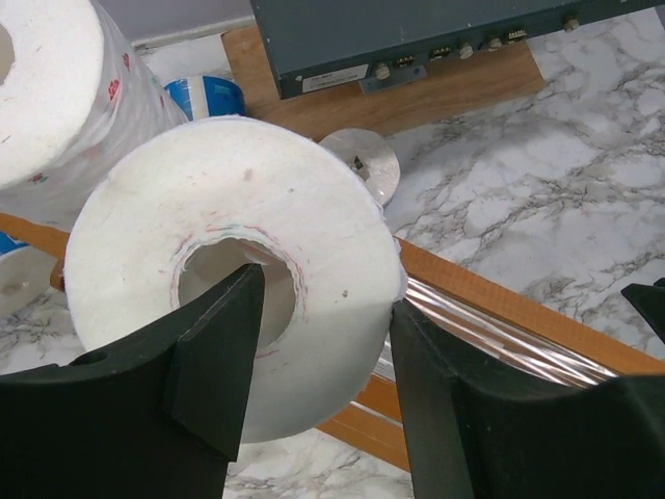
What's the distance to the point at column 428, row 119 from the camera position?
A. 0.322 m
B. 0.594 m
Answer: B
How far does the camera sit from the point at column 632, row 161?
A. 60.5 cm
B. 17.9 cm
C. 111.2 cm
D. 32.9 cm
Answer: A
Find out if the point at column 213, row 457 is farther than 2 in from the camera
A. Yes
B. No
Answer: A
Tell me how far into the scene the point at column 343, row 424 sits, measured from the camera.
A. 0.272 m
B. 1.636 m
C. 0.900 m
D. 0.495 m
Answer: D
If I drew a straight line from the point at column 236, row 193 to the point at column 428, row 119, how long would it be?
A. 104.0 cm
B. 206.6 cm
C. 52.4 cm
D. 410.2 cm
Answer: C
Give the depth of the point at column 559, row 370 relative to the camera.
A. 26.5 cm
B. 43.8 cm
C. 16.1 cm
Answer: A
